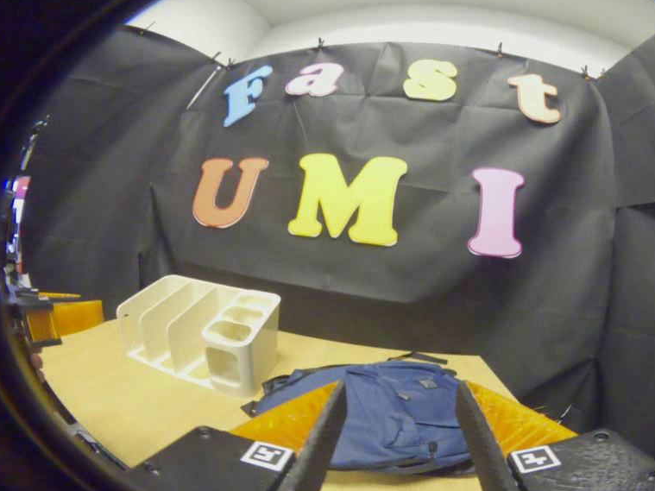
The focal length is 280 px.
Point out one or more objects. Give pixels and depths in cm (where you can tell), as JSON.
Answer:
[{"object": "table", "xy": [112, 396]}, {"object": "schoolbag", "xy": [393, 413], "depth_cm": 32.7}, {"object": "bookshelf", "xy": [207, 336], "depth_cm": 46.7}]

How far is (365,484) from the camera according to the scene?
0.831 feet

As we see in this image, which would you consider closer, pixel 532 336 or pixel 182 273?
pixel 532 336

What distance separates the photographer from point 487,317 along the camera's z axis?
722mm

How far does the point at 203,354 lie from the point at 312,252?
481 millimetres

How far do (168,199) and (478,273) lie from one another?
1.264m

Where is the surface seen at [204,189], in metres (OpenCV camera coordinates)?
(-0.519, -0.272, 1.074)

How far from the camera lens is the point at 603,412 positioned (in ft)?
1.203

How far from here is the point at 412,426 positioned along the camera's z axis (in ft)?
0.955

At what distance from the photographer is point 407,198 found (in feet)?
2.727

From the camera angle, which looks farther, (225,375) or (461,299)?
(461,299)

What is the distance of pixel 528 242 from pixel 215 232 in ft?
3.482

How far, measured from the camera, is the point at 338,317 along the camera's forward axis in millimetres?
850

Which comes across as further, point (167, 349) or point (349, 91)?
point (349, 91)

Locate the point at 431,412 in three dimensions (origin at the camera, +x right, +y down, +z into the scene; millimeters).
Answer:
(143, 282, 332)

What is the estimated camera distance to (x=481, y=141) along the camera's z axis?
782mm

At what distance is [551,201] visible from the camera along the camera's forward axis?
666mm

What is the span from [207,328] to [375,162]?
2.374 ft
